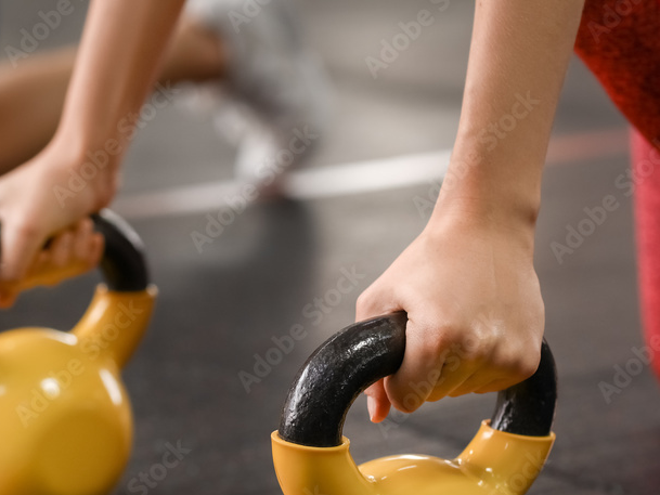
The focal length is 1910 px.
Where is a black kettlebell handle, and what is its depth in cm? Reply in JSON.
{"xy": [383, 361], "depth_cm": 117.2}
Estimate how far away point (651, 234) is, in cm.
154.0
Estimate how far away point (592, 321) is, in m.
1.821
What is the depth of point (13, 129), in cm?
216.4
